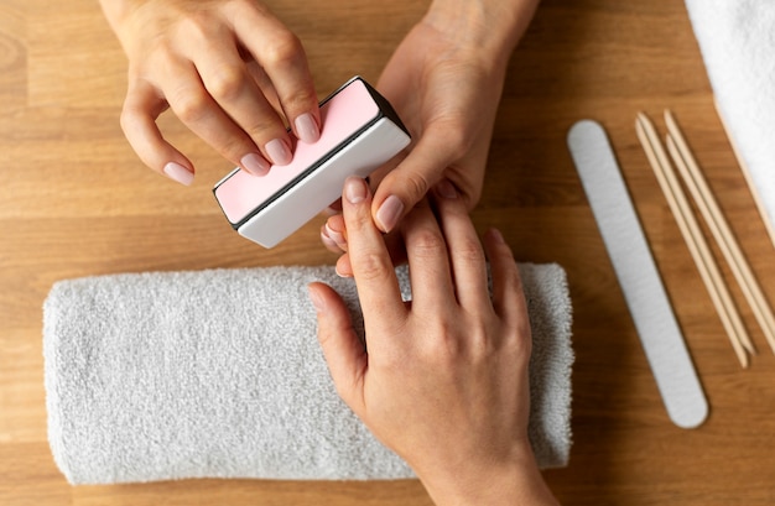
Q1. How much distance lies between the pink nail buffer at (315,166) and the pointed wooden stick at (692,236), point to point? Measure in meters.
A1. 0.237 meters

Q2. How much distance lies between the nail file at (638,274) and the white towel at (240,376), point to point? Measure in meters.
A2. 0.227 meters

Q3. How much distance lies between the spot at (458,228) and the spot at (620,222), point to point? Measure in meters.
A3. 0.115 meters

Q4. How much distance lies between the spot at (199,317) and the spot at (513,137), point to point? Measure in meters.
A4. 0.204 meters

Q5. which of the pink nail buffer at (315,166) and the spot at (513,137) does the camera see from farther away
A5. The spot at (513,137)

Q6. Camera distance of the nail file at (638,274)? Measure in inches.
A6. 24.0 inches

